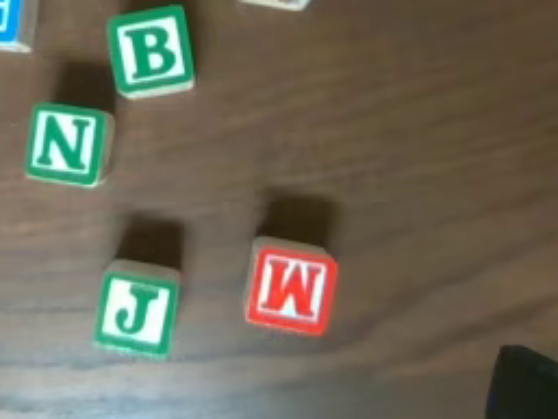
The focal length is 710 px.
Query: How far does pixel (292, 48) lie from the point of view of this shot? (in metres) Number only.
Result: 0.300
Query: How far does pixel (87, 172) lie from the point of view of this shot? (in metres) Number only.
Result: 0.265
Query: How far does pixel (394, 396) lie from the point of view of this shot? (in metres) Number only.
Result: 0.317
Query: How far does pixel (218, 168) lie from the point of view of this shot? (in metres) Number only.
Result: 0.301
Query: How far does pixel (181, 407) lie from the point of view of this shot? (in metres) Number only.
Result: 0.308
